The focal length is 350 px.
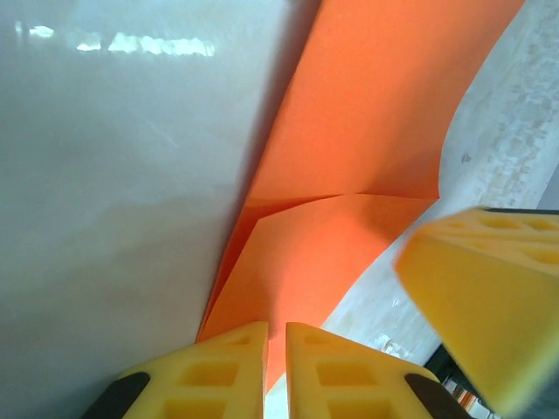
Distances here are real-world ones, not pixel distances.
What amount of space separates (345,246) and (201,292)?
52 millimetres

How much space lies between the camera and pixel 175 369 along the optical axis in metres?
0.066

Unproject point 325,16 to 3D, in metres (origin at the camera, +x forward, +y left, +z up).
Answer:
(0.064, -0.010, 0.037)

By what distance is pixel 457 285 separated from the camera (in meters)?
0.080

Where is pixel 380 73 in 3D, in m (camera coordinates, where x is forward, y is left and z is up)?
(0.084, -0.026, 0.034)

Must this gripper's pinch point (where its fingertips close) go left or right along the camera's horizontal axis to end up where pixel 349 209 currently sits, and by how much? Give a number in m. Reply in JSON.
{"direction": "right", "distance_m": 0.021}

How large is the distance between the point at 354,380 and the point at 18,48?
77mm

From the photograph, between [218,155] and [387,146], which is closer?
[218,155]

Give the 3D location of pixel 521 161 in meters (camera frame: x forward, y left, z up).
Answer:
(0.274, -0.200, 0.041)

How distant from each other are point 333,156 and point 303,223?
0.059 feet

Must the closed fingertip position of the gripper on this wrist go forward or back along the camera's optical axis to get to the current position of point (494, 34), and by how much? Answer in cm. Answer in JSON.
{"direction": "forward", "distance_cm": 3.2}

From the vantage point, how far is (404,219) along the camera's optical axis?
132mm

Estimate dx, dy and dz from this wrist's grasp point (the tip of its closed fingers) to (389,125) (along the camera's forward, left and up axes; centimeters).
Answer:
(0.4, -3.2, 5.9)

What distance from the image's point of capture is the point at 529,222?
98mm

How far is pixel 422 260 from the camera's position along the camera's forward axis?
88 mm

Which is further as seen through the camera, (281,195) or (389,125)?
(389,125)

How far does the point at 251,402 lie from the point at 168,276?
2.6 cm

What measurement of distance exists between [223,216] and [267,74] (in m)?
0.028

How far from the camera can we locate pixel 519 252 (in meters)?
0.076

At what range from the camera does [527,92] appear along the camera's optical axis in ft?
0.647

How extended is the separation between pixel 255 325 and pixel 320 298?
0.031m

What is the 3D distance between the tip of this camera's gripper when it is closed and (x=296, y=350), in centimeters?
2.2

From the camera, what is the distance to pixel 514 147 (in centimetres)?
23.3

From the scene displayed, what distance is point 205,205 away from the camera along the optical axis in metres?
0.063
